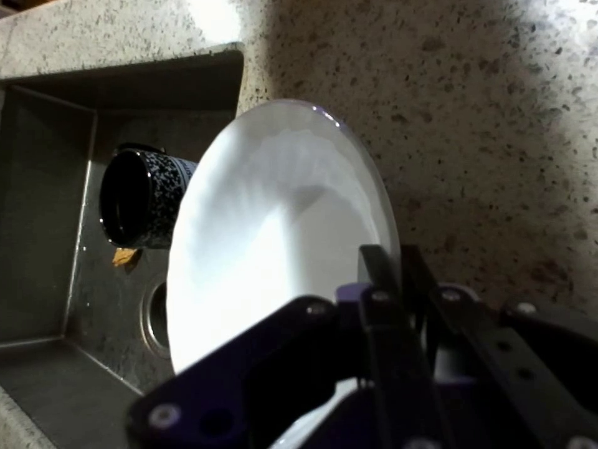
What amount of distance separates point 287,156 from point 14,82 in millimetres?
556

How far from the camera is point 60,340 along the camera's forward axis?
754 millimetres

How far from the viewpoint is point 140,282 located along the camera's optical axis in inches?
25.30

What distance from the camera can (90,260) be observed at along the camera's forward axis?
732 millimetres

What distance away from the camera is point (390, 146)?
234mm

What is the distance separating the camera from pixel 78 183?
749 millimetres

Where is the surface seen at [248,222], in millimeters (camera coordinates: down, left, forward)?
(-1, 29, 265)

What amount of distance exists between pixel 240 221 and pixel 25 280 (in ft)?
1.952

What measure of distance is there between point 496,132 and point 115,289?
616mm

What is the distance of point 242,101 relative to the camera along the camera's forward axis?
12.17 inches

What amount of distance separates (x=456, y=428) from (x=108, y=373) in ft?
2.236

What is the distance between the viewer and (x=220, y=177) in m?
0.257

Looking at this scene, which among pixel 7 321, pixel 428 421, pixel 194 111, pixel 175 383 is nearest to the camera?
pixel 428 421

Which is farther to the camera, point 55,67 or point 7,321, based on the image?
point 7,321

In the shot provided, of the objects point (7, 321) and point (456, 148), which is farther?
point (7, 321)

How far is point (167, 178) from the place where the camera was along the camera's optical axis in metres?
0.380

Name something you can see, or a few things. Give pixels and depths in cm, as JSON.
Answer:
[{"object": "drain", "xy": [157, 315], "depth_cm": 62.9}]

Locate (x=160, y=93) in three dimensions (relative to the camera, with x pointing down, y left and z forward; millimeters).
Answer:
(-147, 156, 518)
